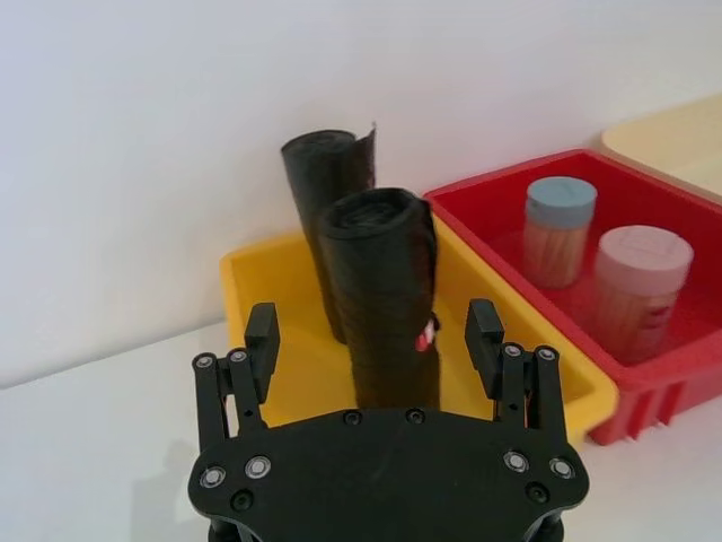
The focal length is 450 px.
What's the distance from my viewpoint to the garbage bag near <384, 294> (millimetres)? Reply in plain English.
The camera is separated from the garbage bag near <384, 294> by 194 mm.
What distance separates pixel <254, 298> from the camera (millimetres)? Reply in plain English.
By my estimate, pixel <254, 298> is 362 mm from the camera.
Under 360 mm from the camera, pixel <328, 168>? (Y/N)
Y
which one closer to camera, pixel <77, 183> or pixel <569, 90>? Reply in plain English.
Between pixel <569, 90> and pixel <77, 183>, the nearer to the camera turns out to be pixel <77, 183>.
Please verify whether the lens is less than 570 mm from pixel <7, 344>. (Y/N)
Y
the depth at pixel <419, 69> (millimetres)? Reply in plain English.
Pixel <419, 69> appears at a camera distance of 358 mm.
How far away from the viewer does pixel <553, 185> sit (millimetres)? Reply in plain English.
Looking through the camera, pixel <553, 185> is about 336 mm away.
